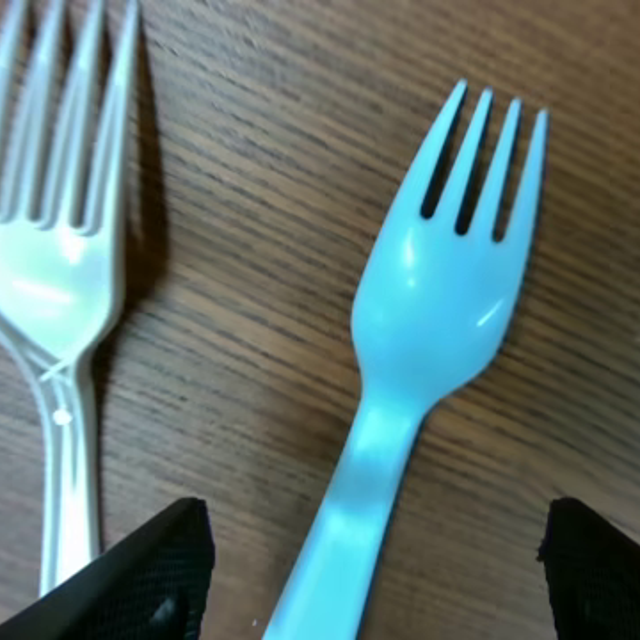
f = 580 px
**Question:** Does the white fork near [36, 214] lie left or right of the jaws?
**Answer:** left

**Question:** Please say distance from gripper finger tip until the pale blue fork near [436, 299]. Measure in cm. Just the number.
**Answer:** 3.9

**Question:** In the gripper's frame, where vertically is the white fork near [36, 214] compared with the gripper's line of pointing, in cm? Just the number. Count down as positive.
**Answer:** -4.6

